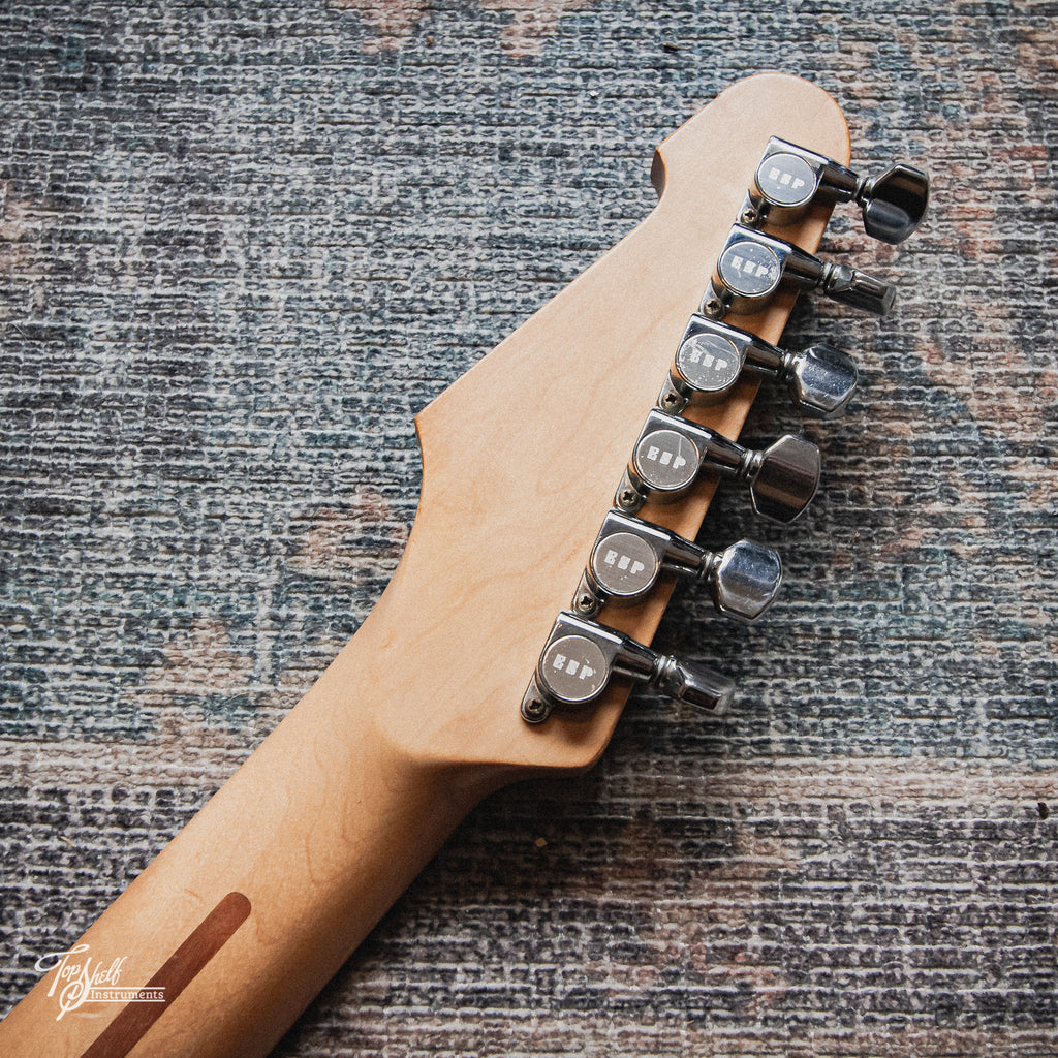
viewer distance to the polished chrome hardware at <609, 659>: 0.346 m
the guitar headstock at <596, 439> depth value: 0.363 m
the polished chrome hardware at <609, 659> measured length: 0.045 m
breadth of the guitar headstock at <596, 439>: 0.084 m
the guitar headstock at <596, 439> major axis length: 0.183 m
